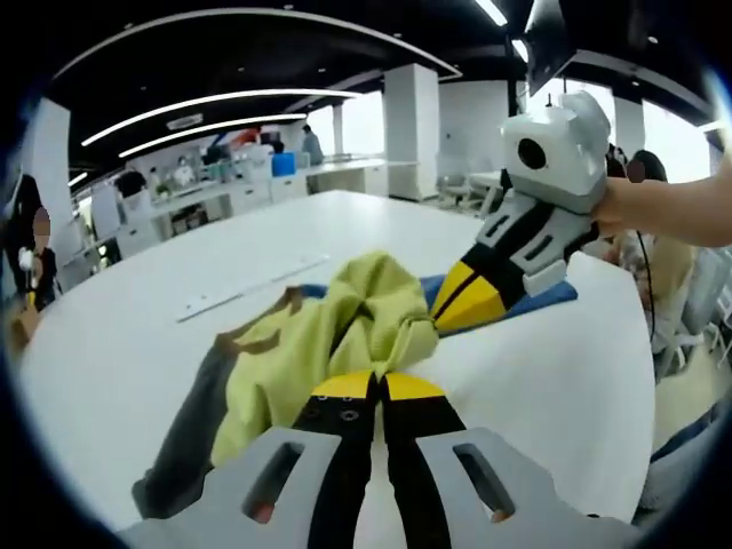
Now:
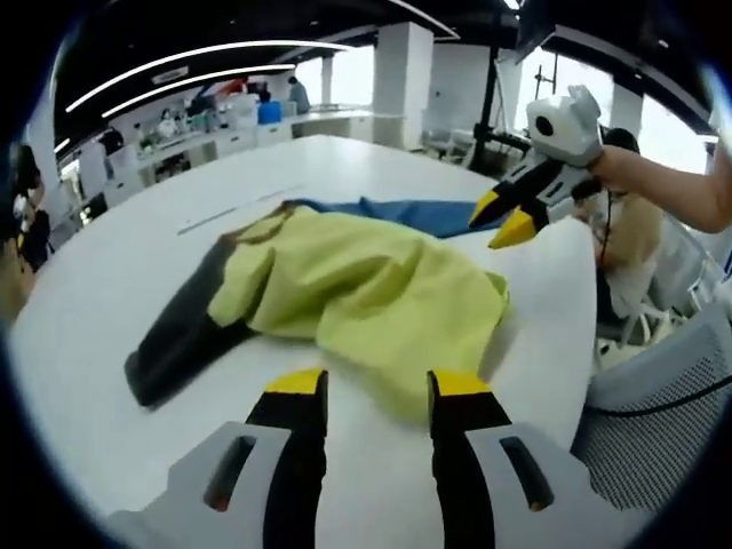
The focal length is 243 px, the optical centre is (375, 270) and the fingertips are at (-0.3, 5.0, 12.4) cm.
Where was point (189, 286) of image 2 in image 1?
[187, 412]
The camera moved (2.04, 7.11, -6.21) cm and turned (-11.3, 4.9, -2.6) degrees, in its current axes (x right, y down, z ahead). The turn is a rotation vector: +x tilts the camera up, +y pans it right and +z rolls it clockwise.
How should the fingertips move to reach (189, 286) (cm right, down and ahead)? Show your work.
Match in image 1: (187, 412)
Lens distortion: too large to triangulate
Depth ≈ 20.8 cm
Right of the camera ≈ -20.4 cm
Down from the camera ≈ 1.8 cm
Offset = (right, down, depth) − fingertips = (-20.4, 1.8, 20.8) − (-0.3, 5.0, 12.4) = (-20.1, -3.2, 8.4) cm
Between the fingers? no
